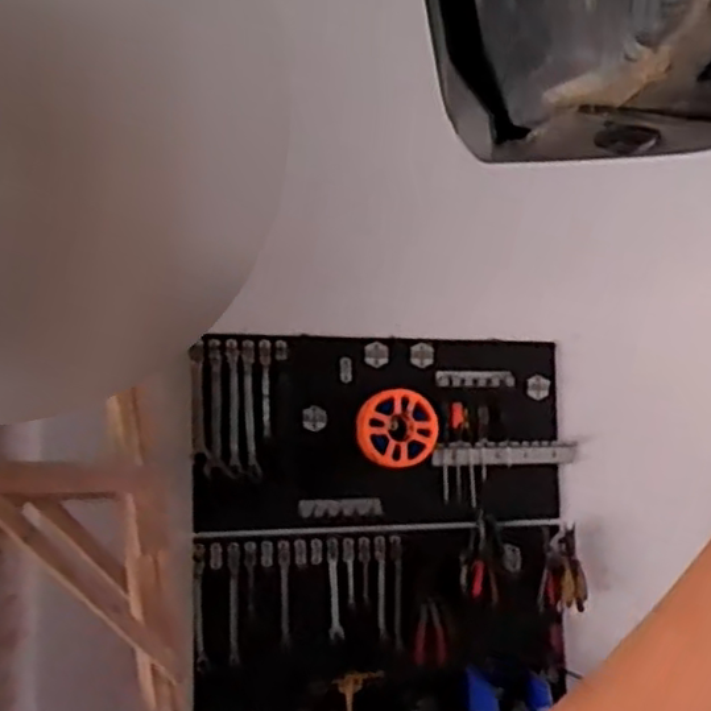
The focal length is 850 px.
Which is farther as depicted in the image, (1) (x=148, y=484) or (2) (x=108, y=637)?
(2) (x=108, y=637)

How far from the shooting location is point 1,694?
1.427m

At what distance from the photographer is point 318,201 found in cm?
182.2

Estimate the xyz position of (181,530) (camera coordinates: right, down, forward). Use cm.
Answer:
(-36.2, 36.7, 177.5)

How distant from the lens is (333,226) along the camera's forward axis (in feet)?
6.165

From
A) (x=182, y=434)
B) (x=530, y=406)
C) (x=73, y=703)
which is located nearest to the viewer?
(x=73, y=703)

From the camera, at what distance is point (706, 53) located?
216 mm

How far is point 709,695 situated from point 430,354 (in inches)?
73.30

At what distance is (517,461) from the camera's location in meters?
2.017

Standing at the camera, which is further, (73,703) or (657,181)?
(657,181)

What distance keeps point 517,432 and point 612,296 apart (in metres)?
0.518

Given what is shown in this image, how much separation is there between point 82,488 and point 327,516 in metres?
0.630

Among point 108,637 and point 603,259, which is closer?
point 108,637

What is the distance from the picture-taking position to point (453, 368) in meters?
2.034

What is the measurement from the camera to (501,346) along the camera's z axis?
2.041 m

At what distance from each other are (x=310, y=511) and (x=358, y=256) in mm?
581

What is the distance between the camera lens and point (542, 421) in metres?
2.077

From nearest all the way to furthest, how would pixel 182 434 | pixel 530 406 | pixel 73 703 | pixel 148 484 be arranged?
1. pixel 148 484
2. pixel 73 703
3. pixel 182 434
4. pixel 530 406

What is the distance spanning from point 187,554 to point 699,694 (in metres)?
1.703

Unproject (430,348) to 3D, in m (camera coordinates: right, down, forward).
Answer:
(0.180, -0.014, 2.037)

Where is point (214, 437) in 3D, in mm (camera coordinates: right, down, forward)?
(-301, 177, 1837)

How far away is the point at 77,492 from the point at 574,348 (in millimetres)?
1404

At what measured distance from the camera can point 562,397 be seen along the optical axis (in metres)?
2.331
